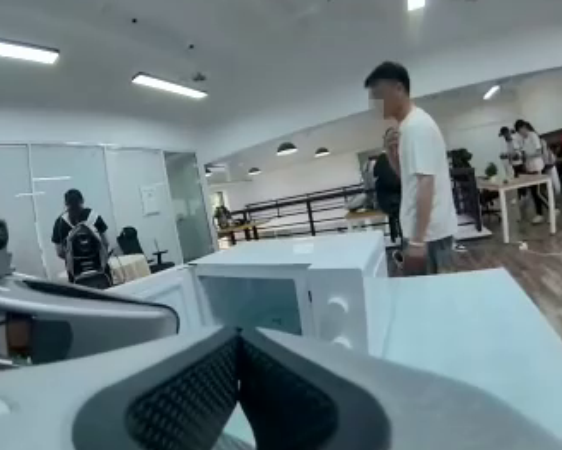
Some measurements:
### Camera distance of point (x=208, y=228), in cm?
485.5 cm.

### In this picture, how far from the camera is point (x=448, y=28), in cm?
270.1 cm.

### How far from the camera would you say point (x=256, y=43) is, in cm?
337.3 cm.

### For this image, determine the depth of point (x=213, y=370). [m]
0.082 m.

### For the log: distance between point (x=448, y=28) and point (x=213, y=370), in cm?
444.1 cm.

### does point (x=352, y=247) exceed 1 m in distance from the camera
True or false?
False.

